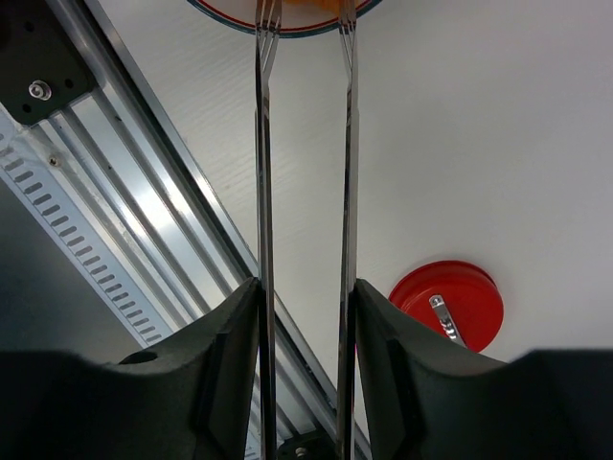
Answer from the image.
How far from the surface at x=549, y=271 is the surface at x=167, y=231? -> roughly 35.3 centimetres
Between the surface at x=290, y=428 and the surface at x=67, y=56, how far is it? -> Looks like 42.2 centimetres.
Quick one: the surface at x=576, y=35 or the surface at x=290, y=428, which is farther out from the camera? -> The surface at x=290, y=428 is more distant.
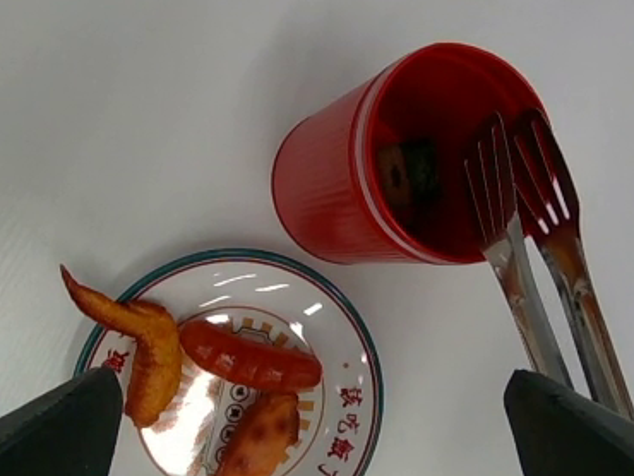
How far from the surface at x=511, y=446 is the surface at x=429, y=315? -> roughly 12.7 centimetres
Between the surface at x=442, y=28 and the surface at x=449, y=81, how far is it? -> Looks like 15.1 centimetres.
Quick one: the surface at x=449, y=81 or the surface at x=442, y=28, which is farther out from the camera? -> The surface at x=442, y=28 is more distant.
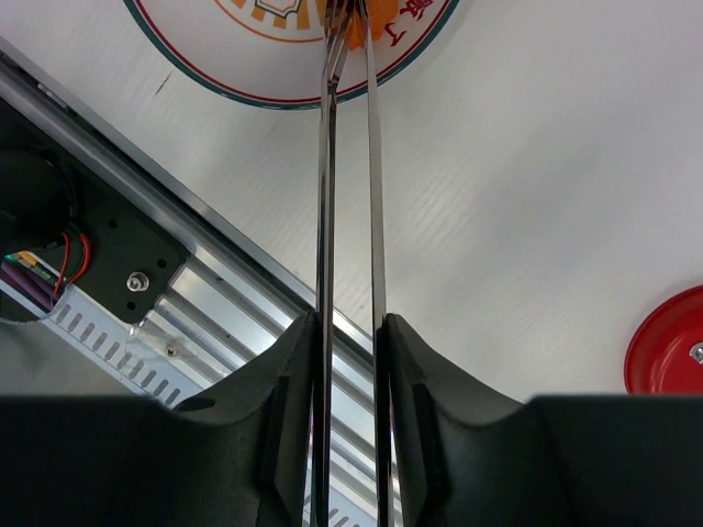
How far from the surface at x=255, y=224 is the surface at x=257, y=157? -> roughly 4.2 centimetres
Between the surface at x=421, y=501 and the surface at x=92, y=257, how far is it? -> Looks like 28.7 centimetres.
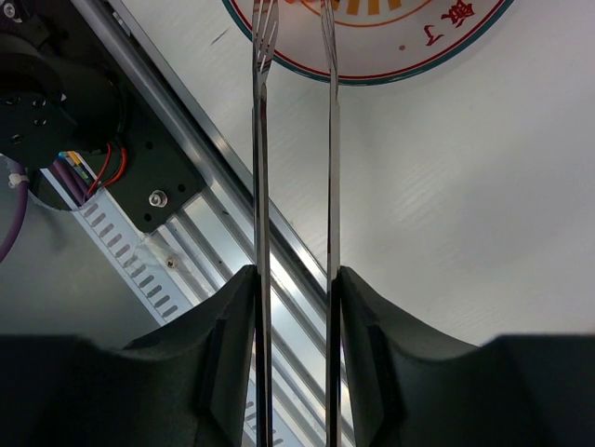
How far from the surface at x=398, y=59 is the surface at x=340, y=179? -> roughly 8.5 centimetres
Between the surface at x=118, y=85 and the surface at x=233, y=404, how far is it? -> Looks like 25.5 centimetres.
